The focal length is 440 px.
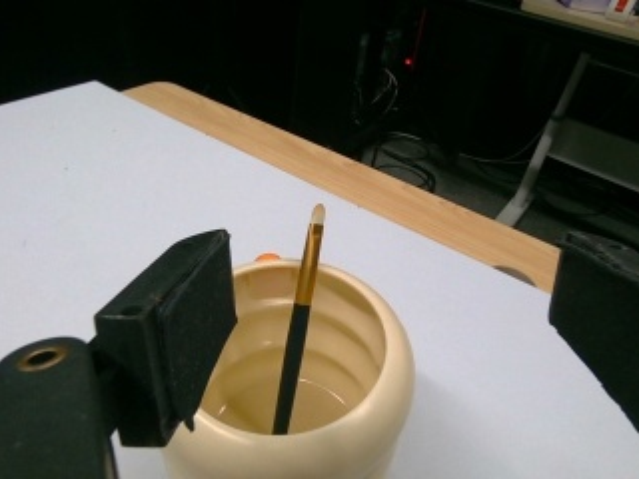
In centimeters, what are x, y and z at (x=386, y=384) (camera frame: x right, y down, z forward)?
(2.4, 5.1, 15.2)

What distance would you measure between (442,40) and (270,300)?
1.77 m

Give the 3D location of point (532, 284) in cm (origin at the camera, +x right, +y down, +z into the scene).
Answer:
(18.6, 3.9, 36.5)

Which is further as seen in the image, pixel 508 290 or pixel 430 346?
pixel 508 290

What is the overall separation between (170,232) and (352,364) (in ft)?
0.67

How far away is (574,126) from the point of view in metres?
1.38

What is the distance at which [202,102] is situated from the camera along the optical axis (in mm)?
592

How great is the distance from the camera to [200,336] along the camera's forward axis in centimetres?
8.2

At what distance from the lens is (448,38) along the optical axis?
1.66 m

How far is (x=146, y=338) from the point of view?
0.217 ft

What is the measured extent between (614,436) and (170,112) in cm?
55.4

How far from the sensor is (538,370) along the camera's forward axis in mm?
273

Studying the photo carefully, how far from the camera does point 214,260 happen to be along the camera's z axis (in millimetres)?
89

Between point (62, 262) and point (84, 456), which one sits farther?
point (62, 262)

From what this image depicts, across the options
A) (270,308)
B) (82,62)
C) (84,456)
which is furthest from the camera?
(82,62)

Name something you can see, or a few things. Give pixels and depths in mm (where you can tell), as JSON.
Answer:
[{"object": "brush", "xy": [300, 320]}, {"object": "cup", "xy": [372, 400], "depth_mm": 147}]

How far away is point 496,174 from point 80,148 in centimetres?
171.8

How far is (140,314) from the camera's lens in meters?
0.07
